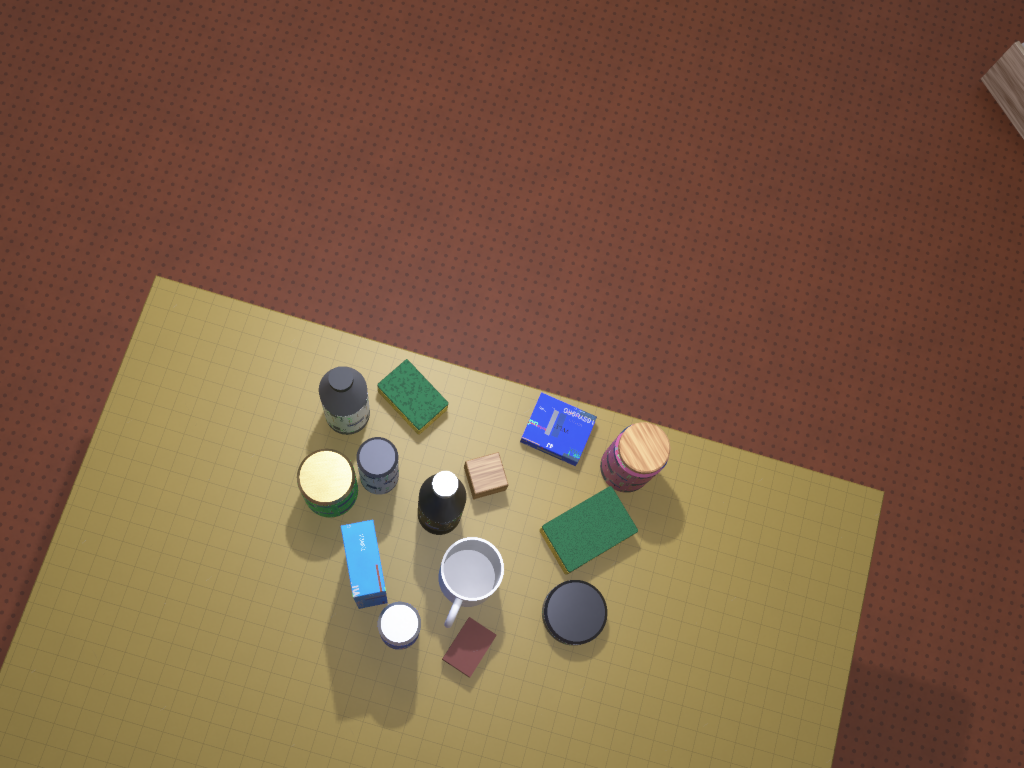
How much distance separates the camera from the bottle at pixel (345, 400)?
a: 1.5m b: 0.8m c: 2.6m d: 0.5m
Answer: a: 1.5m
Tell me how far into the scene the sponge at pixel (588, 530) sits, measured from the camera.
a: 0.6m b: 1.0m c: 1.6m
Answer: c: 1.6m
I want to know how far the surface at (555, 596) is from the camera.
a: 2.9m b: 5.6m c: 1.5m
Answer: c: 1.5m
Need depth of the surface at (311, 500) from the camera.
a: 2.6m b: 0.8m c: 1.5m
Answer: c: 1.5m
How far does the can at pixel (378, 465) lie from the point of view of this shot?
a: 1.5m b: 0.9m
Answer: a: 1.5m
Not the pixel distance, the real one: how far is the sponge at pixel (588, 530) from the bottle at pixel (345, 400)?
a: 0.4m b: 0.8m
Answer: a: 0.4m
